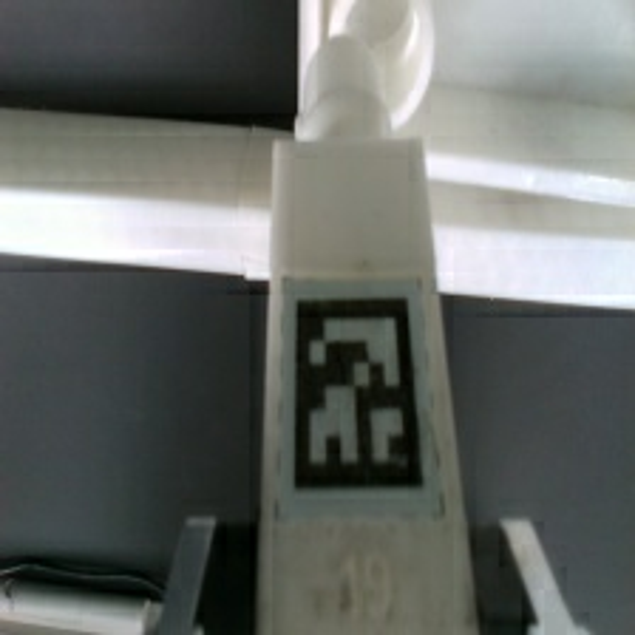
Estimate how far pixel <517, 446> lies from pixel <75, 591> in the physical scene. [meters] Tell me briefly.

Straight-line distance, pixel <75, 591> to pixel <517, 446>: 0.377 m.

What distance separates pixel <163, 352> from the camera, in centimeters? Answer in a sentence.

Seen from the camera, pixel <163, 352> lies at a depth of 26.1 cm.

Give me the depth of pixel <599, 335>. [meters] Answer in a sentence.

Pixel <599, 335> appears at a camera distance of 0.230 m.

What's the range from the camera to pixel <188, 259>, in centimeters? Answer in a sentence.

The distance from the camera to pixel <188, 259> is 18.3 cm.

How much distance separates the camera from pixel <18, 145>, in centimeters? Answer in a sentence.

Measured from the camera, pixel <18, 145> is 18.4 cm away.

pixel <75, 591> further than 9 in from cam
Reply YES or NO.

YES

